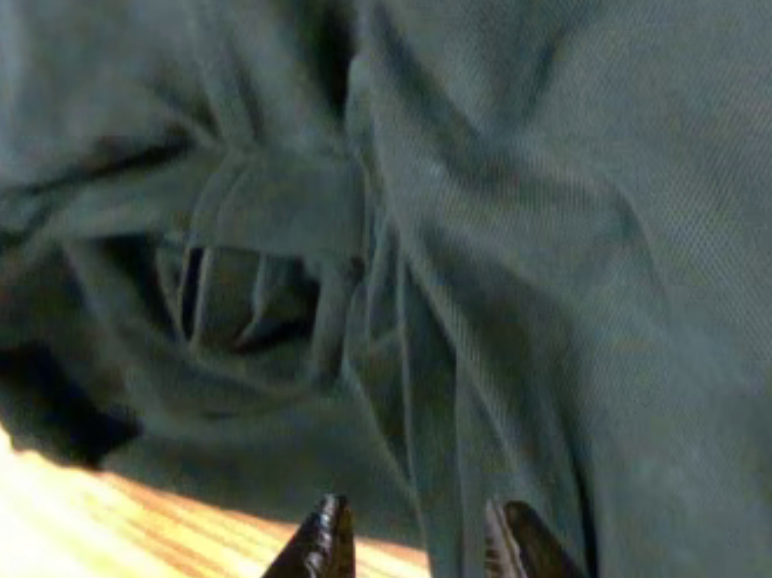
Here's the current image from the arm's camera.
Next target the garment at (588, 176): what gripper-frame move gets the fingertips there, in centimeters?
3.0 to the right, 2.1 up, 7.6 forward

